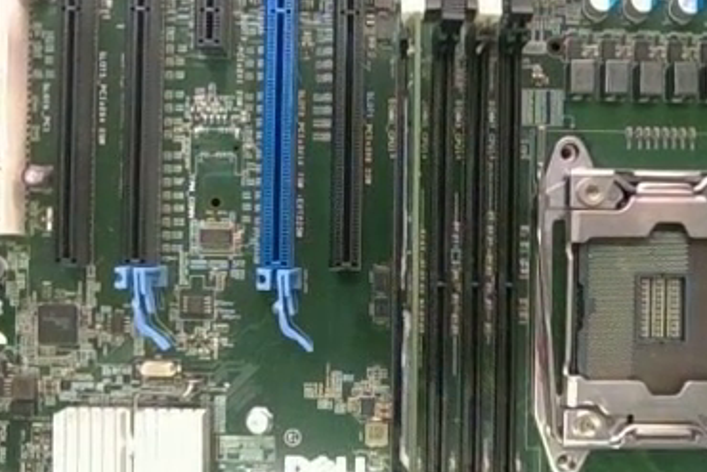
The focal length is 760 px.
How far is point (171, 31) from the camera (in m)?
0.229
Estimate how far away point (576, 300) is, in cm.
22.6
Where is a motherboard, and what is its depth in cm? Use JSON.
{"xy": [432, 167], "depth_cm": 22.7}
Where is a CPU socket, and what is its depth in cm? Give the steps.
Position in the image: (665, 331)
Edges: (667, 172), (667, 448)
Size in pixels = 448 - 172 = 276 px
Physical size ≈ 8.2 cm
Depth = focal length * physical size / size in pixels = 760 * 8.2 / 276 = 22.6 cm
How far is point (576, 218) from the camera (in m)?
0.222
